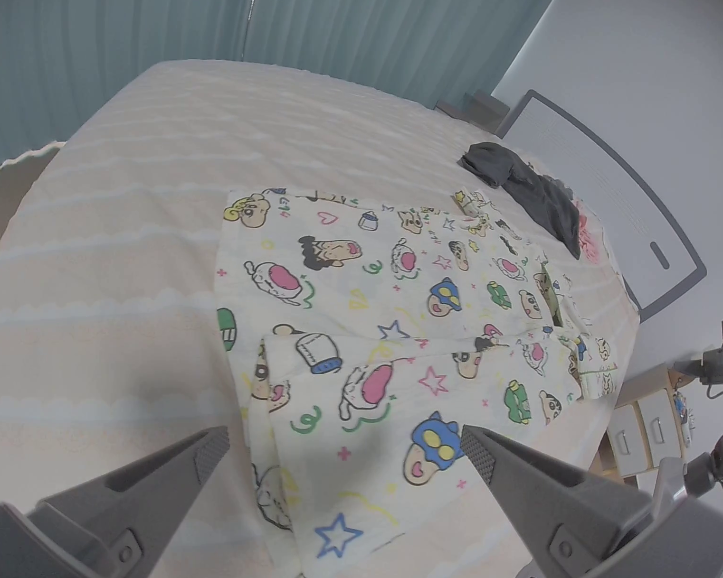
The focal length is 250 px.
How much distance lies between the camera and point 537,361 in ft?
0.84

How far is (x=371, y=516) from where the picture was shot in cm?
10.6

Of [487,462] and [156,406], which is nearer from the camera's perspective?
[487,462]

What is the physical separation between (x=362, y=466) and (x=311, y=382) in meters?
0.06

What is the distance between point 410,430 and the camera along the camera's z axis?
5.83 inches

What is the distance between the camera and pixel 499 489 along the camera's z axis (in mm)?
59

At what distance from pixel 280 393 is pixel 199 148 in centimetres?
34.7

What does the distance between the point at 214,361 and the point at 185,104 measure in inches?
21.05

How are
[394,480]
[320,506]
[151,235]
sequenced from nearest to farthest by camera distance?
[320,506] → [394,480] → [151,235]

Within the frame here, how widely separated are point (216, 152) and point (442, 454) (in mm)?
420

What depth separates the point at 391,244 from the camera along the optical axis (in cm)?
28.1

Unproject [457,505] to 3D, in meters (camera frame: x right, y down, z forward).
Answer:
(0.075, 0.158, 0.136)

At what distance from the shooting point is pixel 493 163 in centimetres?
63.6

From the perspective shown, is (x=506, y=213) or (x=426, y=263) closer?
(x=426, y=263)

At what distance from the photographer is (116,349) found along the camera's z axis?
118 millimetres

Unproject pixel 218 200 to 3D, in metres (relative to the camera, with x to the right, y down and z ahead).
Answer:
(-0.149, -0.096, 0.230)

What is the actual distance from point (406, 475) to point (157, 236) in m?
0.28

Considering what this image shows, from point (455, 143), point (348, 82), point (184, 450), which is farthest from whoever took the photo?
point (348, 82)

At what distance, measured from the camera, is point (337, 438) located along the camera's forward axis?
132mm

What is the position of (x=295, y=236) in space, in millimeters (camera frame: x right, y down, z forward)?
(-64, -53, 235)

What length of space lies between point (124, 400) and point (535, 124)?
206.2 centimetres

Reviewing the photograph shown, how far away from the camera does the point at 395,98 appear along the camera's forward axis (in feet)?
3.25

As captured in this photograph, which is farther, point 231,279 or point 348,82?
point 348,82
